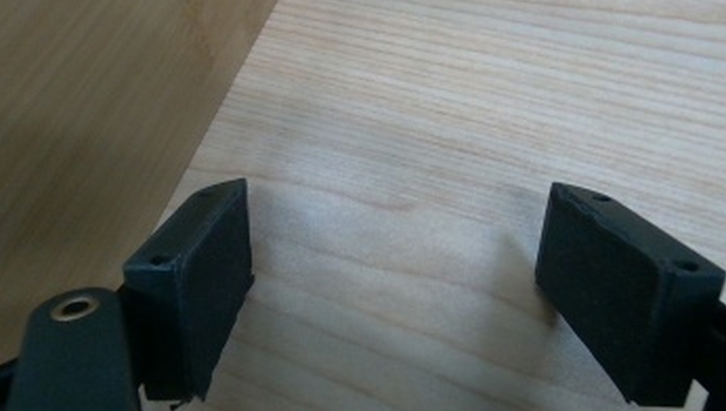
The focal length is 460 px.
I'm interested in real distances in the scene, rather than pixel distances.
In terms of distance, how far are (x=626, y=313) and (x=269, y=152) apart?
0.282ft

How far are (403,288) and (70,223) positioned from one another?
0.225 feet

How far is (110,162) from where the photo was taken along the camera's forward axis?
86 millimetres

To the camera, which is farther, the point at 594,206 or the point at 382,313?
the point at 382,313

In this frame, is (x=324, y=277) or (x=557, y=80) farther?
(x=557, y=80)

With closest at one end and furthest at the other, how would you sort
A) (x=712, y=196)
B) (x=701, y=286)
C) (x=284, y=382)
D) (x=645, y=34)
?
(x=701, y=286) → (x=284, y=382) → (x=712, y=196) → (x=645, y=34)

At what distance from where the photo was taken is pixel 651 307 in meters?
0.065

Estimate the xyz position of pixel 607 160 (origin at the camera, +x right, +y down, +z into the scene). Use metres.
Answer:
(0.064, -0.012, 0.121)

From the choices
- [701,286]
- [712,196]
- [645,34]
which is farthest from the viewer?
[645,34]

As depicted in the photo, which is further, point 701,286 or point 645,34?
point 645,34

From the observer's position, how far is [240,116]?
0.123 metres

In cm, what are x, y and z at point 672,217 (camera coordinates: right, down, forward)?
(7.6, 0.3, 11.4)

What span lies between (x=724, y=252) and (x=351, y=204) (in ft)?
0.295

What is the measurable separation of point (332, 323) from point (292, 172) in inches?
1.54

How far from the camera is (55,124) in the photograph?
2.78 inches

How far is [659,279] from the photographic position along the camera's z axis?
0.208 feet

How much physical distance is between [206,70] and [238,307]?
0.192 ft

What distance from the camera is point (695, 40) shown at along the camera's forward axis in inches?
5.43

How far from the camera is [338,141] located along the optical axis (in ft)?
0.395

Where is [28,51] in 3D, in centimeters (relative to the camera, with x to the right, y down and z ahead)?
(-4.8, -2.2, 6.2)

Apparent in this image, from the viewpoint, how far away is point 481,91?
128 mm

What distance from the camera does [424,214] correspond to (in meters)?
0.113
